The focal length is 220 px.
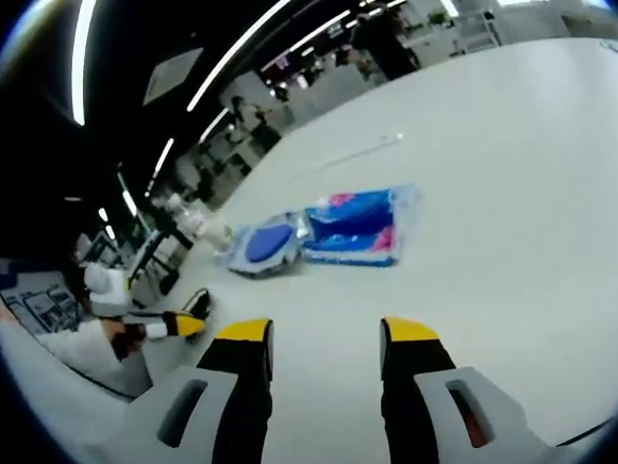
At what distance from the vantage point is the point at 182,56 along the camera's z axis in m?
1.937

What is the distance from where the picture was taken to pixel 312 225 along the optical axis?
0.286 meters

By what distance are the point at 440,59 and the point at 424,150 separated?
2.936 metres

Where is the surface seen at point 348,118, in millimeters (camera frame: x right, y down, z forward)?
(122, -358, 640)

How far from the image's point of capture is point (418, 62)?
1954mm

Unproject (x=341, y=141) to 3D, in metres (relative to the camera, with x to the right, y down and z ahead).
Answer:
(0.080, -0.224, 0.518)

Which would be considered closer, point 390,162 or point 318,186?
point 390,162

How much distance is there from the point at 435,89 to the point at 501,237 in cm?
47.1

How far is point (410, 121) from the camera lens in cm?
37.0

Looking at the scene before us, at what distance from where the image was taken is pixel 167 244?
1777 mm

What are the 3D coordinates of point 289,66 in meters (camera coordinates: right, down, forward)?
(-0.351, -2.664, 2.917)

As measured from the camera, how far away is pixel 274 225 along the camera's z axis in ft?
1.291

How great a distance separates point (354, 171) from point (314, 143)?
1.136 ft

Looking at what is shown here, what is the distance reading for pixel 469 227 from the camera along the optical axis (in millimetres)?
162

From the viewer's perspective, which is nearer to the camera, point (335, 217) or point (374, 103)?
point (335, 217)

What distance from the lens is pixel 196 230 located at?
0.441 m

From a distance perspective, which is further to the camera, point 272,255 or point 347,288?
point 272,255

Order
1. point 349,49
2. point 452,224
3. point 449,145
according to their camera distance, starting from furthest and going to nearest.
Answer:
point 349,49
point 449,145
point 452,224

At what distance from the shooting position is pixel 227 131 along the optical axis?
13.772 feet

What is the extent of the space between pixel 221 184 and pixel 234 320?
4844mm

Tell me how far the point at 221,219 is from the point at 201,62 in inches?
164.60

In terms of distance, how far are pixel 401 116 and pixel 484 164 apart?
28.5 cm

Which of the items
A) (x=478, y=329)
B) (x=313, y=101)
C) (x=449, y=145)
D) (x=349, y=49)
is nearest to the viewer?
(x=478, y=329)
